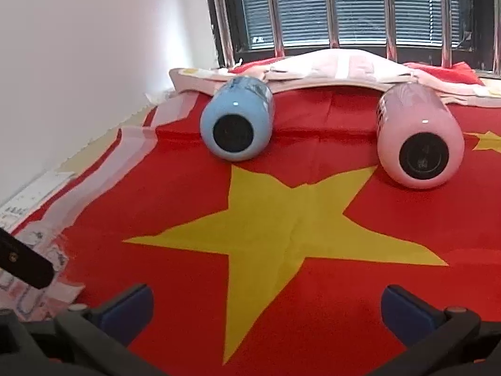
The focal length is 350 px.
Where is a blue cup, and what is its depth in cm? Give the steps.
Location: (237, 120)
Edges: (201, 115), (272, 121)
Apparent span = sqrt((272 - 201)**2 + (121 - 115)**2) = 71 px
True span ~ 7.7 cm
Depth = focal length * true span / apparent span = 350 * 7.7 / 71 = 38.0 cm
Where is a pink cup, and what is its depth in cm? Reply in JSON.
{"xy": [420, 137], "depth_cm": 26.8}
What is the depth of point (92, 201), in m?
0.363
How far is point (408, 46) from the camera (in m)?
0.709
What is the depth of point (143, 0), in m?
0.649
